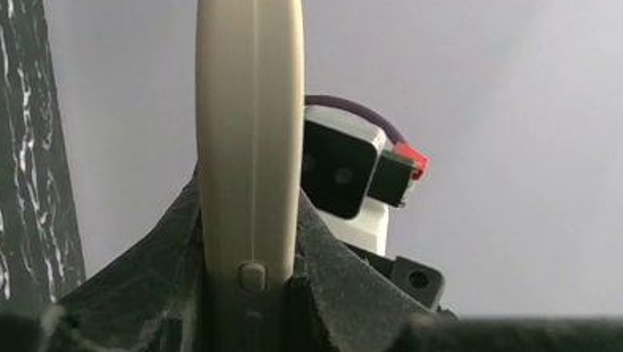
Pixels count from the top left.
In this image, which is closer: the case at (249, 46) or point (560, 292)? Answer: case at (249, 46)
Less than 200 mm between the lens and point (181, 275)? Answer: yes
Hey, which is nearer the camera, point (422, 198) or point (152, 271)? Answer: point (152, 271)
